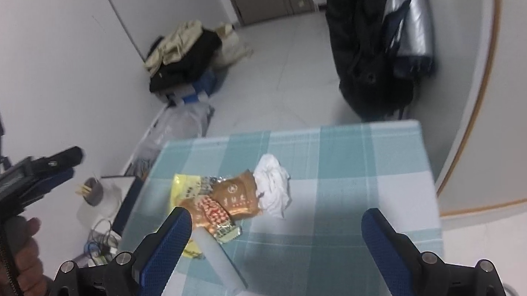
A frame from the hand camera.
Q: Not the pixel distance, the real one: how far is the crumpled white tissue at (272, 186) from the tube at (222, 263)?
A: 10.8 cm
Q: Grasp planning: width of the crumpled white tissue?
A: 4.0 cm
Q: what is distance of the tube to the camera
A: 21.7 cm
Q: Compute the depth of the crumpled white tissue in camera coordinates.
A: 26.9 cm
